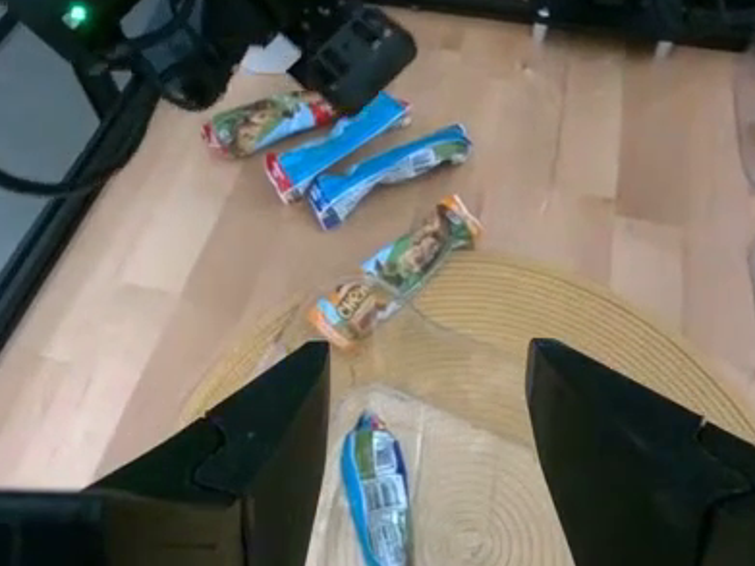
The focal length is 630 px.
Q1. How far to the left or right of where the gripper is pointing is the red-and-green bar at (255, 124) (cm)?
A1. left: 8.9 cm

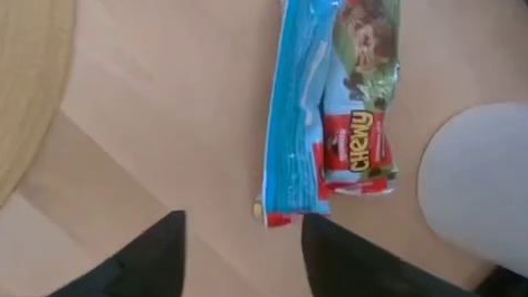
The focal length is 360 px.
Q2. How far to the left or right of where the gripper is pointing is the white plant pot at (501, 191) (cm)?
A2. right: 13.1 cm

